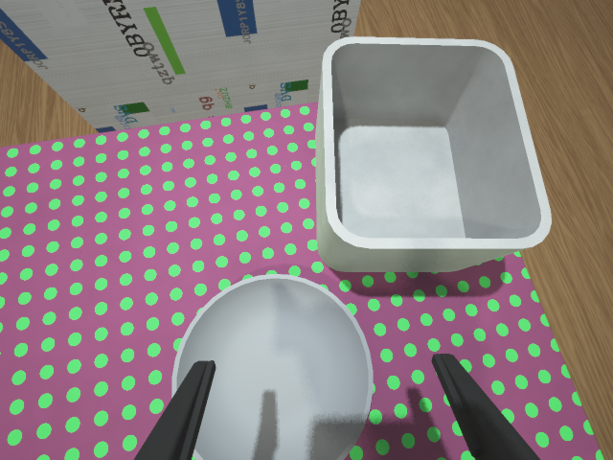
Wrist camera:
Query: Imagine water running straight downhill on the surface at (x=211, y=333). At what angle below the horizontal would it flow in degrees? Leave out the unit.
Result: 41
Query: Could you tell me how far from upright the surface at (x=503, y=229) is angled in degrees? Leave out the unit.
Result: 0
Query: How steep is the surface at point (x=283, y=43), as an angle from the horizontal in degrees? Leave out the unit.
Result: 90
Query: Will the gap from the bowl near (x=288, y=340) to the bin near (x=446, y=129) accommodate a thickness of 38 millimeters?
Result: no
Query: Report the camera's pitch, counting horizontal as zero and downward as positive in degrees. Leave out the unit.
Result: 73
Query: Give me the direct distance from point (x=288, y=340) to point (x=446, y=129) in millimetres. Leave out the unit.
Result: 227
